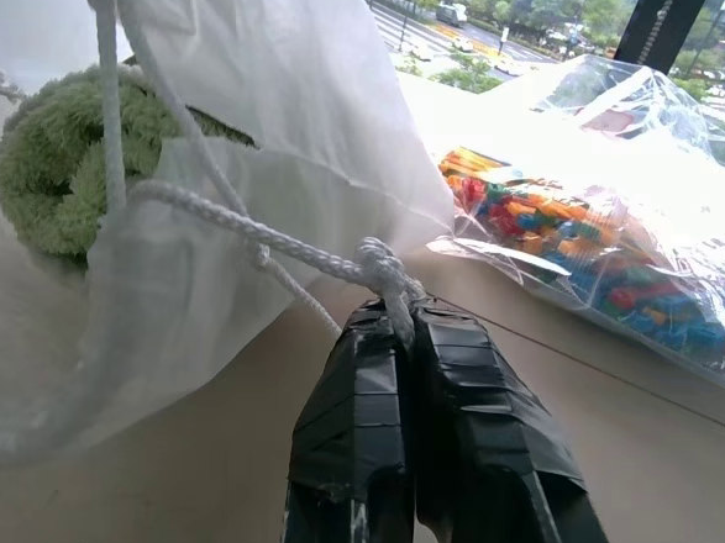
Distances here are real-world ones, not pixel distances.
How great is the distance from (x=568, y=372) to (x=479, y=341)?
192 millimetres

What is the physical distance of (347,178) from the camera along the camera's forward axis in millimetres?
160

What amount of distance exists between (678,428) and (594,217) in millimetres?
118

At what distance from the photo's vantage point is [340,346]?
8.0 cm

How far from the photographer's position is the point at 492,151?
35.2 cm

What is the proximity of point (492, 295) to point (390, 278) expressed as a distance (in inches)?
8.04

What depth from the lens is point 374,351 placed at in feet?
0.23

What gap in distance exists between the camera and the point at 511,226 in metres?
0.30

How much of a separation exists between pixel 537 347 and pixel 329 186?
0.520 ft

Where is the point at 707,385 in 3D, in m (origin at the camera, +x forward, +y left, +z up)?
(0.249, -0.176, -0.058)

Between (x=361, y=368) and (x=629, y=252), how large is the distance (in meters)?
0.24

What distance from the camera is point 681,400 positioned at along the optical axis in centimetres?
23.8

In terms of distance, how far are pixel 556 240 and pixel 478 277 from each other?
1.92 inches

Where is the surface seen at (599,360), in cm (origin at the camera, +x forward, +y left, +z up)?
(25.2, -12.2, -4.6)

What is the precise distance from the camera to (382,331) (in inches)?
3.04

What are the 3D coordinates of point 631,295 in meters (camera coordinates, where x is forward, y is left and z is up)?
(0.252, -0.138, -0.012)

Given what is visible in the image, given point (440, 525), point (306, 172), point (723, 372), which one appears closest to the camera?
point (440, 525)

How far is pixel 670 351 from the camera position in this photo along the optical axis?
237mm

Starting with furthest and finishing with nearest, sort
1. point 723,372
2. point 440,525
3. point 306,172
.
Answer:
1. point 723,372
2. point 306,172
3. point 440,525

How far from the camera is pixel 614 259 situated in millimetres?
261

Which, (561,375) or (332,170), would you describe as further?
(561,375)

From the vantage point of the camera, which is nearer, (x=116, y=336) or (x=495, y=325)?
(x=116, y=336)
